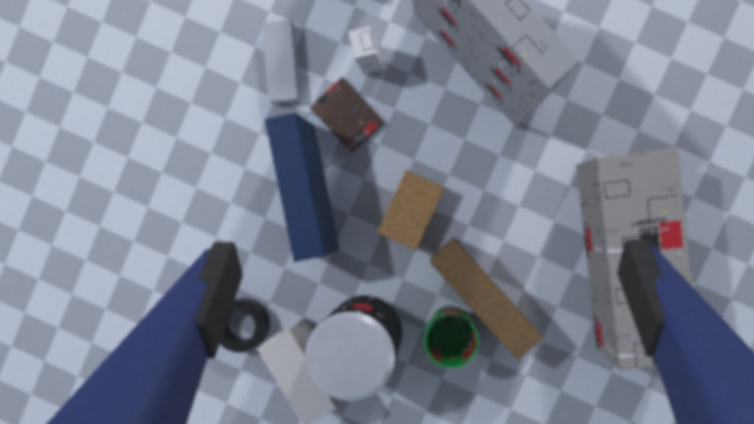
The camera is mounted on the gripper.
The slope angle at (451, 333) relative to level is 0 degrees.
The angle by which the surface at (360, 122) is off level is 0 degrees.
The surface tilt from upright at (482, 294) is 90 degrees.
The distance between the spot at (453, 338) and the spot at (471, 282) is 80 mm.
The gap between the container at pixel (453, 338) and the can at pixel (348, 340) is 23 mm.
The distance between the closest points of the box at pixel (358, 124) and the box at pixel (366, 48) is 17 mm.
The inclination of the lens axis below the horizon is 84 degrees.
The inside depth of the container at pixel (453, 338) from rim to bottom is 63 mm.
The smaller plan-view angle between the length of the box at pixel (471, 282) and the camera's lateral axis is 48 degrees.
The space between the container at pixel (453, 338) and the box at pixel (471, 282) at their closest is 8 mm.
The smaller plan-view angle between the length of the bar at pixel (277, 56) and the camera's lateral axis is 86 degrees.
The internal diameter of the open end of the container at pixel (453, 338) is 45 mm.
